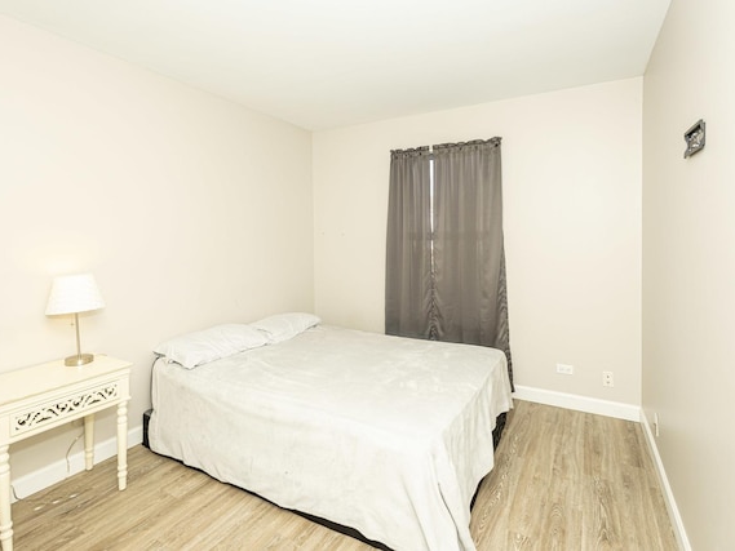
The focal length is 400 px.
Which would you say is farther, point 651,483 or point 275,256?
point 275,256

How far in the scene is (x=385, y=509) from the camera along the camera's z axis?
177 centimetres

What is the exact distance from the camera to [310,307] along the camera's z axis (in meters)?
4.56

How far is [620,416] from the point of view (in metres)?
3.24

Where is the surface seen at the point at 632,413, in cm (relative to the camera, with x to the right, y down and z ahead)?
(206, 108, 321)

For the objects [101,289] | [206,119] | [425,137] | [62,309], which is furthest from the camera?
[425,137]

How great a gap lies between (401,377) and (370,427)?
0.63m

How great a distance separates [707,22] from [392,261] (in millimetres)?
2794

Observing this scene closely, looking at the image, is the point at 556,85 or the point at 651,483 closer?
the point at 651,483

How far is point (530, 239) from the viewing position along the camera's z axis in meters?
3.53

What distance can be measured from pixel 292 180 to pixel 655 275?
322 cm

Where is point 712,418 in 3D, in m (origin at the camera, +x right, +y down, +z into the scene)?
(1.28, 0.53, 1.54)

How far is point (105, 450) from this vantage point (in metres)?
2.60

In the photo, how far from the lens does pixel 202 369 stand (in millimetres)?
2586

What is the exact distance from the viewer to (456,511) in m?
1.71

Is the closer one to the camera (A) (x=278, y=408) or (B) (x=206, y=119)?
(A) (x=278, y=408)

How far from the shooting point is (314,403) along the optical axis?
2.10 m

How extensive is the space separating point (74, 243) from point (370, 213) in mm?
2629

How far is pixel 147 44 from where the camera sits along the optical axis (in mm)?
2448

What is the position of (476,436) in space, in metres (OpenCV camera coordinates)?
(0.58, 0.86, 2.18)

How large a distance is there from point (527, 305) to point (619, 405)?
1.02 meters

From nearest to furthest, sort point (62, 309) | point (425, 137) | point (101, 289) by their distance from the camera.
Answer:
point (62, 309) < point (101, 289) < point (425, 137)

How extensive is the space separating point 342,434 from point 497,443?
144cm
